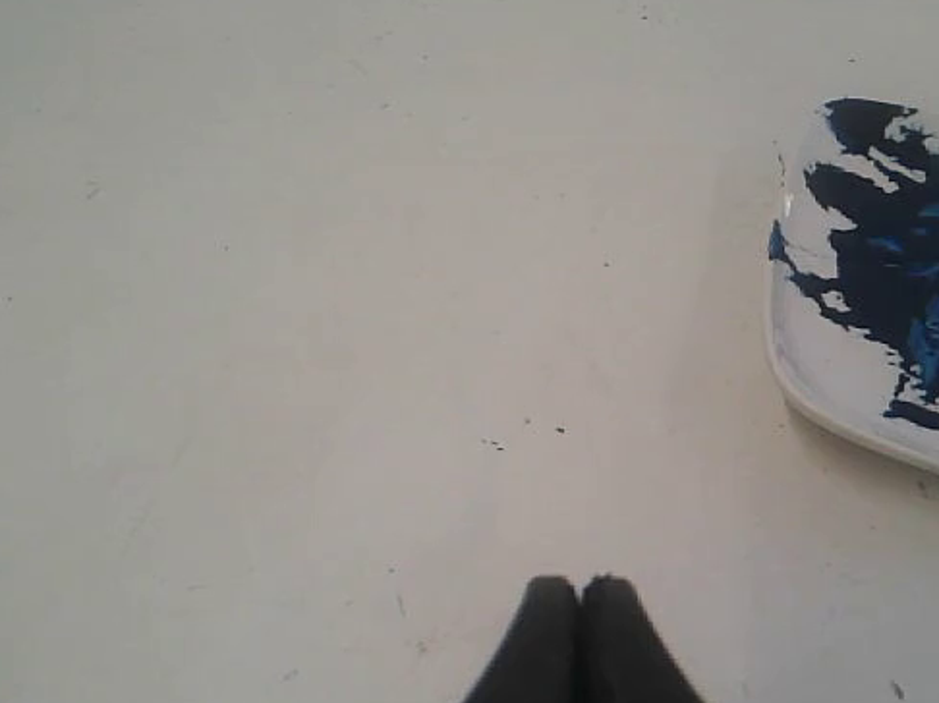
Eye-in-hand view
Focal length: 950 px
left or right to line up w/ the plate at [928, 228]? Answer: right
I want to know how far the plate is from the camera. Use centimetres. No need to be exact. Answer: 40 centimetres
